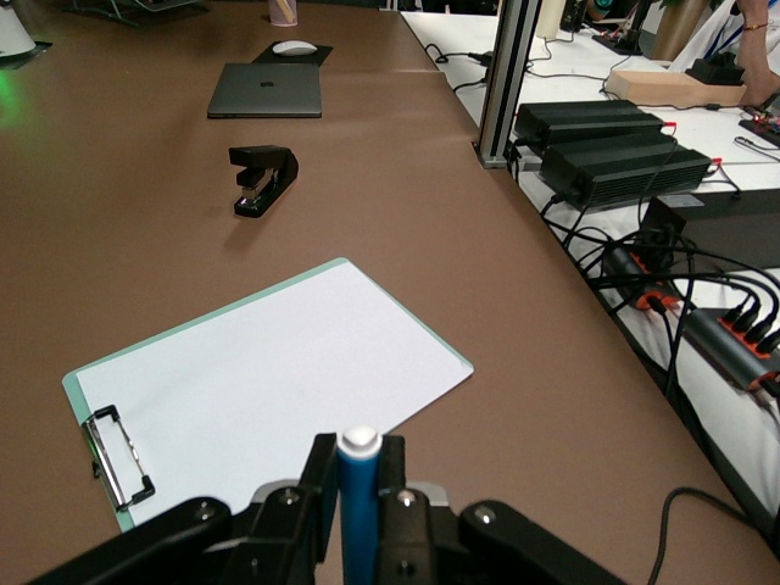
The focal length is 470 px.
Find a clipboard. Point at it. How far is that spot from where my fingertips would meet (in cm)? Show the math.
Where the fingertips would meet: at (361, 466), depth ≈ 16.4 cm
Clipboard: at (223, 399), depth ≈ 40.9 cm
Forward = object depth - fingertip depth = 40.9 - 16.4 = 24.5 cm
Right of the fingertips ≈ -13.7 cm
Down from the fingertips ≈ 3.1 cm
Total distance = √(forward² + right² + down²) = √(24.5² + (-13.7)² + 3.1²) = 28.2 cm
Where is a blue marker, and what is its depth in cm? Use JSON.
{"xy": [361, 441], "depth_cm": 14.1}
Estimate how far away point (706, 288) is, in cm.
57.6
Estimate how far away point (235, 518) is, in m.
0.12
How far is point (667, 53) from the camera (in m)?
1.42
